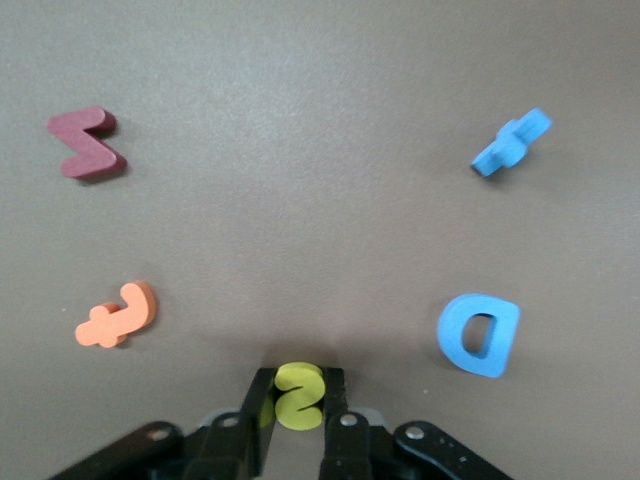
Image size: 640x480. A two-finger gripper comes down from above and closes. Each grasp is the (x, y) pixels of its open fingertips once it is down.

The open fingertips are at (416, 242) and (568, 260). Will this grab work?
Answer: No

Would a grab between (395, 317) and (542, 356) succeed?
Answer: Yes

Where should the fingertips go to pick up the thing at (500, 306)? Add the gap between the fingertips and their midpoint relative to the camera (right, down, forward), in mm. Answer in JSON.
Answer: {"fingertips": [[410, 320], [528, 340]], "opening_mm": 50, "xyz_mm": [60, 35, 158]}

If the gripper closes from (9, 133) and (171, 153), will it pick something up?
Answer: Yes

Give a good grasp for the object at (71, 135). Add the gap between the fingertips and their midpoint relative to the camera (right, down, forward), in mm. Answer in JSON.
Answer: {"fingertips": [[35, 157], [145, 132]], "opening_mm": 45, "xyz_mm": [-92, -39, 153]}

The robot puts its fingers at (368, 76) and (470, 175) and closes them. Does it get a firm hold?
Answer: No

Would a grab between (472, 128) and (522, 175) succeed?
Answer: Yes

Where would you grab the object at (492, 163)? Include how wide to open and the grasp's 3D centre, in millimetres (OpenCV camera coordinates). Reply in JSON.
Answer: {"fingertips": [[471, 121], [528, 175]], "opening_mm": 31, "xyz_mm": [70, -38, 153]}

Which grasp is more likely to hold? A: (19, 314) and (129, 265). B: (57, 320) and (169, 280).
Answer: B

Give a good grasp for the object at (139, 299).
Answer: [[90, 278], [150, 356]]

